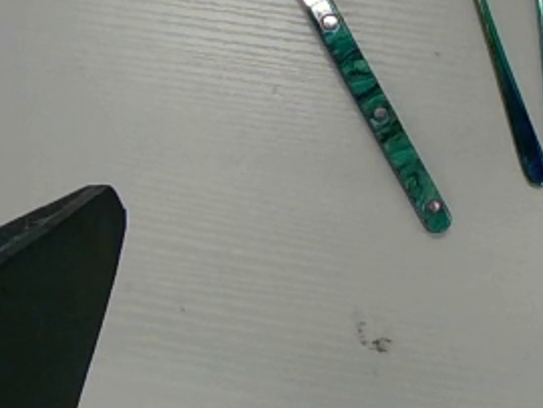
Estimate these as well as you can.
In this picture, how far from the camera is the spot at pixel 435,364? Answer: about 336 mm
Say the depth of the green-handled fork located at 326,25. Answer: about 338 mm
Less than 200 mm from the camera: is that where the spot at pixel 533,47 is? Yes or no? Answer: no
